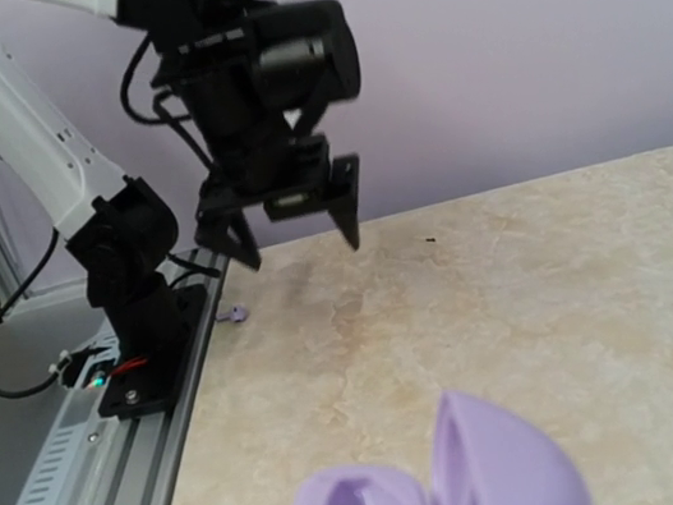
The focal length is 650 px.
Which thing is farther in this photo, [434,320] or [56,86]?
[56,86]

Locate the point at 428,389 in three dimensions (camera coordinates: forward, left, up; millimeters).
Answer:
(452, -65, -96)

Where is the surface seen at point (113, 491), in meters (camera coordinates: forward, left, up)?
(0.437, 0.161, -0.170)

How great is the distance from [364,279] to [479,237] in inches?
4.81

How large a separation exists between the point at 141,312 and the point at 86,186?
0.400ft

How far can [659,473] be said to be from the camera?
0.33m

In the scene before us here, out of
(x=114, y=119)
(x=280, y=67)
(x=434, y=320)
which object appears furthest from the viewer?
(x=114, y=119)

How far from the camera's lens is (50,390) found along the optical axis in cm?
58.1

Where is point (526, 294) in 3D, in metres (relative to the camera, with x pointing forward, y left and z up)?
(0.523, -0.157, -0.034)

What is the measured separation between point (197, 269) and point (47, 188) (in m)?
0.23

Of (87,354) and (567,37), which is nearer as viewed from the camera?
(87,354)

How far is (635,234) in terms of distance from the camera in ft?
1.84

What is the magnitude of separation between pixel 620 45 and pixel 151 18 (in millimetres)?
554

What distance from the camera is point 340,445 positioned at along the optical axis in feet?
1.39

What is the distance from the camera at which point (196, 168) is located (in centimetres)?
76.4

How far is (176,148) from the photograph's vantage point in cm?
75.4

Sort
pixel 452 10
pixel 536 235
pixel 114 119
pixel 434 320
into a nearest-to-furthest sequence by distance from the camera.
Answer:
1. pixel 434 320
2. pixel 536 235
3. pixel 452 10
4. pixel 114 119

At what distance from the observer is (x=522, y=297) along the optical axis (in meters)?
0.52

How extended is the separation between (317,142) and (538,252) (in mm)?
226

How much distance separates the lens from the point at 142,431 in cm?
49.3

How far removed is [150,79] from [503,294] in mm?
457

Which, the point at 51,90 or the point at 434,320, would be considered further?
the point at 51,90

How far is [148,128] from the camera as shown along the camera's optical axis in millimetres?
740
